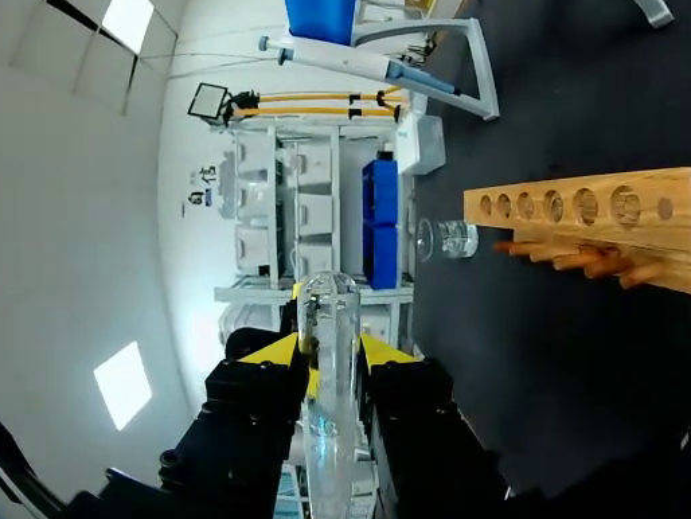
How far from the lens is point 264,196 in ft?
5.957

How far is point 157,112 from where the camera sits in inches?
78.98

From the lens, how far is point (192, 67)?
6.646 feet

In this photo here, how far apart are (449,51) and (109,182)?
7.482ft

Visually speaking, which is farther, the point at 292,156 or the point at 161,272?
the point at 161,272

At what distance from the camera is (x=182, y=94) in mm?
2072

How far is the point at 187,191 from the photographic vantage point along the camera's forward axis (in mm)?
2247

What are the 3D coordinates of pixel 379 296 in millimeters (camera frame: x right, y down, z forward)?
(235, 254, 1928)

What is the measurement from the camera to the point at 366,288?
81.91 inches

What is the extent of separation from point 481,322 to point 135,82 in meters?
2.772

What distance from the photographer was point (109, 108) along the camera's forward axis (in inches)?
52.57

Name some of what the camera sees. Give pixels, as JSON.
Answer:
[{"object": "test tube", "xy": [328, 430]}, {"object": "rack", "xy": [594, 221]}]

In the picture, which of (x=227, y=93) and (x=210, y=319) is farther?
(x=210, y=319)

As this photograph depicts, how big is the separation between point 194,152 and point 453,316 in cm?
254.8

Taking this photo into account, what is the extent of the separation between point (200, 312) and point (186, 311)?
0.171 meters

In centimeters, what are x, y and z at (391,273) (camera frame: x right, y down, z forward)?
(30.4, 9.4, 184.7)

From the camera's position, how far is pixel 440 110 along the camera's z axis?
0.485 meters

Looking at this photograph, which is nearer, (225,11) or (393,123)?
(393,123)
